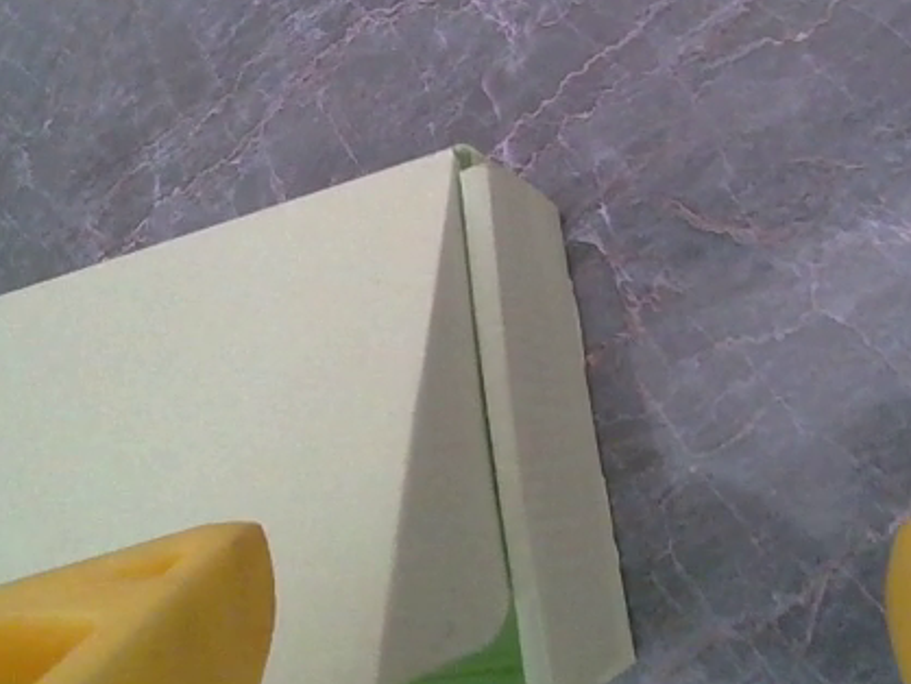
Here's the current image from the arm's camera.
Prompt: I need to center on the box at pixel (x=219, y=399). Shift left or right? Answer in a sentence.
Response: Compared with the jaws, the box at pixel (x=219, y=399) is off to the left.

Prompt: How far in front of the tool tip does the box at pixel (x=219, y=399) sit along the gripper's pointing direction, ignoring sideways offset (cm)? A rough figure will do. Answer in a sentence.
Response: To be level with the box at pixel (x=219, y=399), the gripper must still advance 6 cm.

